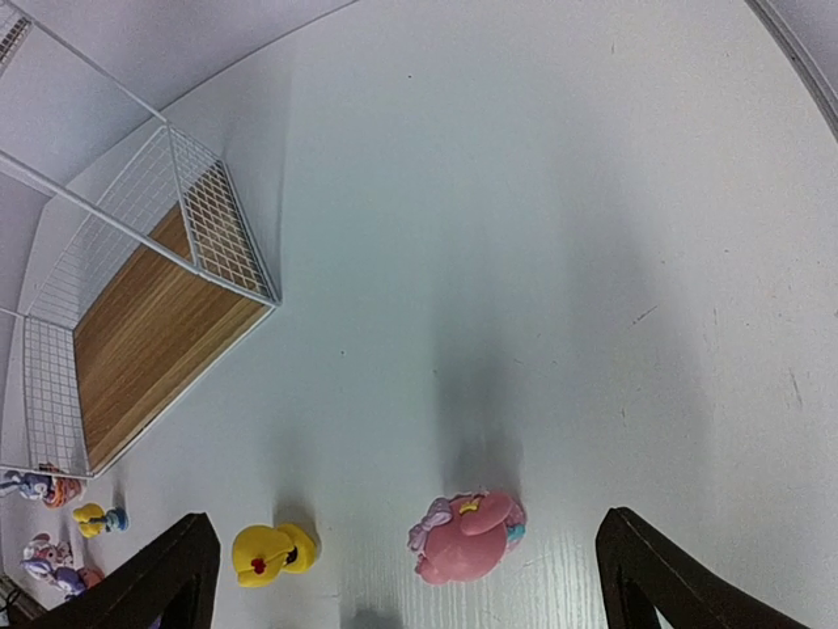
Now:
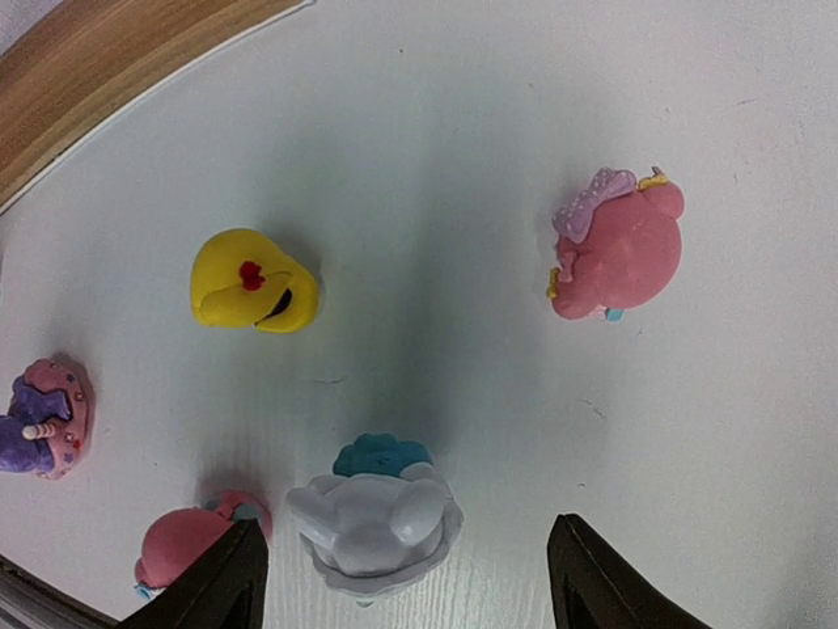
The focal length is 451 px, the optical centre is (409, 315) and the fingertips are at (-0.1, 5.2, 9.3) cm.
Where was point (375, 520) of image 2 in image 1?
out of view
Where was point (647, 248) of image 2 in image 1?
[456, 561]
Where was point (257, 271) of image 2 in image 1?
[261, 562]
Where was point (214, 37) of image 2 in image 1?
[216, 349]
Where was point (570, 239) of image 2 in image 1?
[418, 547]
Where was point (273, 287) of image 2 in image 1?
[276, 564]
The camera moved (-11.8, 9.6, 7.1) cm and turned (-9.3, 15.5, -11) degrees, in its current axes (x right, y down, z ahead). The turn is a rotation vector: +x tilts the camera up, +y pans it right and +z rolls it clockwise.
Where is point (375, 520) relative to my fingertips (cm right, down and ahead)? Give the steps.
In image 1: out of view, so can't triangulate
Depth by eye ≈ 11.0 cm
Right of the camera ≈ -0.9 cm
Down from the camera ≈ 5.4 cm
Offset = (right, down, depth) − fingertips = (-0.9, 5.4, 11.0) − (-0.1, 5.2, 9.3) = (-0.8, 0.2, 1.7) cm
Between the fingers? maybe
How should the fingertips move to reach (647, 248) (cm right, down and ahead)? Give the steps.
In image 1: (456, 561)
Lens distortion: large, but it mostly cancels out here
Without the rotation = (456, 561) rotated by (9.3, -15.5, 11) degrees = (296, 470)
Parallax in x = 296 − 647 = -351 px
Pixels from centre = 296 − 409 = -113 px
Depth = (focal length × move right − pixels from centre × move ahead) ÷ parallax = (451 × (-11.8) − (-113) × 7.1) ÷ (-351) = (-5321.8 − (-802.3)) ÷ (-351) = -4519.5 ÷ (-351) = 12.9 cm
Right of the camera ≈ 7.6 cm
Down from the camera ≈ -2.1 cm
Offset = (right, down, depth) − fingertips = (7.6, -2.1, 12.9) − (-0.1, 5.2, 9.3) = (7.7, -7.3, 3.6) cm
Between the fingers? no
